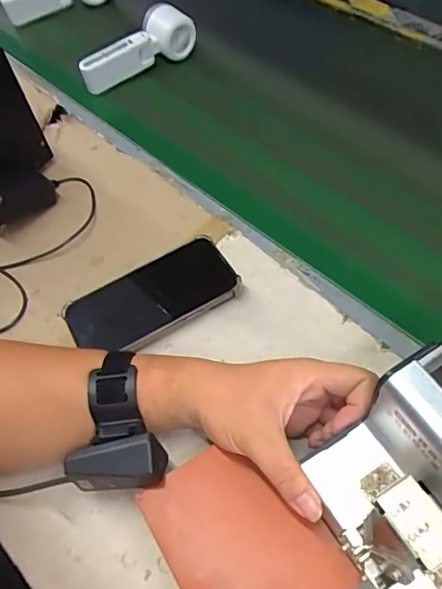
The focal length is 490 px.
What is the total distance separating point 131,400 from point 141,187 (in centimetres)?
29.5

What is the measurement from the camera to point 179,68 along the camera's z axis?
2.415 feet

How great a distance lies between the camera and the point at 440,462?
0.844ft

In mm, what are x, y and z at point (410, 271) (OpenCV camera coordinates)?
(204, -25, 527)

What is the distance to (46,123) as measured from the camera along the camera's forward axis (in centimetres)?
66.2

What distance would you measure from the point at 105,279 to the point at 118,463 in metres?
0.216

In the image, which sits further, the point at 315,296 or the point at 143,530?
the point at 315,296

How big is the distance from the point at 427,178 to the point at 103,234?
0.372m

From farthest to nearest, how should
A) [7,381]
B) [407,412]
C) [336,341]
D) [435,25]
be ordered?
1. [435,25]
2. [336,341]
3. [7,381]
4. [407,412]

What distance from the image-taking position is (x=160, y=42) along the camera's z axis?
71.9 cm

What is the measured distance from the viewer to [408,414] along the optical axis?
0.264 metres

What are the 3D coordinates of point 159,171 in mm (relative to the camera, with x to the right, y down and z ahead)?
(-72, -144, 587)

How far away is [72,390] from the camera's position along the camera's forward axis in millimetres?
368

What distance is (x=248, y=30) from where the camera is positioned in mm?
873

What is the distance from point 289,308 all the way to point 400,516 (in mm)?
224

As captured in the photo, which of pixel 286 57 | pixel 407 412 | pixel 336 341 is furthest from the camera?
pixel 286 57

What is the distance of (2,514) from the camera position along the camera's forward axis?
385 mm

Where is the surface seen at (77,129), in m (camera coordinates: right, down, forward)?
(-0.182, -0.209, 0.640)

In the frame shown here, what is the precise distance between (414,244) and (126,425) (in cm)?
35.6

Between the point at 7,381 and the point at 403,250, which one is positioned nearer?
the point at 7,381

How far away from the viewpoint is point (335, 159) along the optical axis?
24.03 inches

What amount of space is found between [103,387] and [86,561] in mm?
128

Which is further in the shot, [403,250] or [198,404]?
[403,250]
